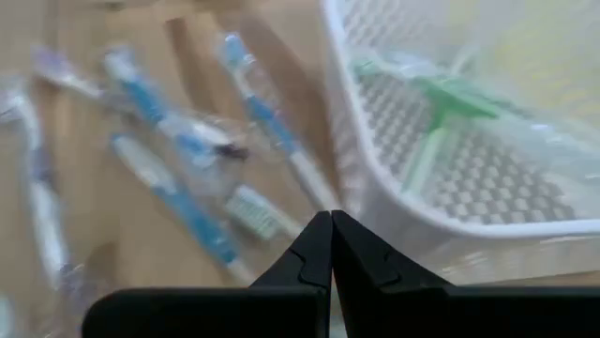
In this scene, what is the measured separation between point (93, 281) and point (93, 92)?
0.15 m

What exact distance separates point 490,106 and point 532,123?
0.089 ft

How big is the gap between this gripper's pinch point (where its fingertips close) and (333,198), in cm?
5.8

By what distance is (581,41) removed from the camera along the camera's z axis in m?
0.18

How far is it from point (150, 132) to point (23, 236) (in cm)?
8.5

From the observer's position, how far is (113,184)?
0.579 feet

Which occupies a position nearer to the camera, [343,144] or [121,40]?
[343,144]

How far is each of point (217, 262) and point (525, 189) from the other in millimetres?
169

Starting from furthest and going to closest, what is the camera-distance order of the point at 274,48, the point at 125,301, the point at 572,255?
the point at 274,48 → the point at 572,255 → the point at 125,301

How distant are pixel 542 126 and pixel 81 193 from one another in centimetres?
28.5

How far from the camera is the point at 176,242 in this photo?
0.15 m

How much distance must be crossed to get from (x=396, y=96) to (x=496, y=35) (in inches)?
3.63

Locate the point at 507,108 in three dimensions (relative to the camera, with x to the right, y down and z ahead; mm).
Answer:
(135, -40, 203)

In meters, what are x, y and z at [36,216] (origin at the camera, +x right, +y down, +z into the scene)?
(-0.147, 0.026, 0.163)

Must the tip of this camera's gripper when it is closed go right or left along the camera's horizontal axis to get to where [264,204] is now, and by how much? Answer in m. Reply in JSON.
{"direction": "left", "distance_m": 0.033}

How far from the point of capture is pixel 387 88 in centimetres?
21.2

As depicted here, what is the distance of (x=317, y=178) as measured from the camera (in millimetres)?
176

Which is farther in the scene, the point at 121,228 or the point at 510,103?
the point at 510,103

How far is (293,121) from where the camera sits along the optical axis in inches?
8.01

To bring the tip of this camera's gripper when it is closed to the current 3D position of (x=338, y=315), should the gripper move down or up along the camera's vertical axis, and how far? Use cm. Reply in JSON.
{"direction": "down", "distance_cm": 4.6}

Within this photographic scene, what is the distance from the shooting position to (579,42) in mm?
180

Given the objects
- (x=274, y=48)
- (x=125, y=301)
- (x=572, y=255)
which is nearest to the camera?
(x=125, y=301)

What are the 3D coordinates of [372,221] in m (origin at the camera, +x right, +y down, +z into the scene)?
(0.033, 0.026, 0.151)

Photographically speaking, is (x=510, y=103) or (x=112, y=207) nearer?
(x=112, y=207)

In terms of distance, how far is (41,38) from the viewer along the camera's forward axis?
0.27 meters

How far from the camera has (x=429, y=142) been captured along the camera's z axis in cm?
18.6

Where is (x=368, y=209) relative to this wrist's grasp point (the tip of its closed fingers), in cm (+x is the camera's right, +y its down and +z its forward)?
(2.1, 0.2, 4.2)
